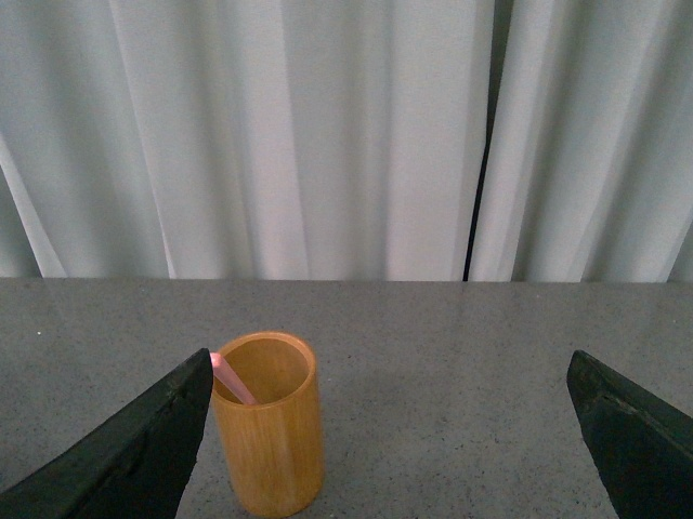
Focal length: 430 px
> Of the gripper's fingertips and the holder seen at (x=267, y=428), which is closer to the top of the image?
the gripper's fingertips
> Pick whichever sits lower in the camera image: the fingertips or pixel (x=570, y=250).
the fingertips
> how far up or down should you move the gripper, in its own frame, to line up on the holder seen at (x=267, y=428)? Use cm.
16.5 centimeters down
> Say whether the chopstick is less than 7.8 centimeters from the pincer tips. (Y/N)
N
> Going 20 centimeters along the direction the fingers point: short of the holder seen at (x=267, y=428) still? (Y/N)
N
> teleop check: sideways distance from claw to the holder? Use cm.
6.0 centimeters to the left
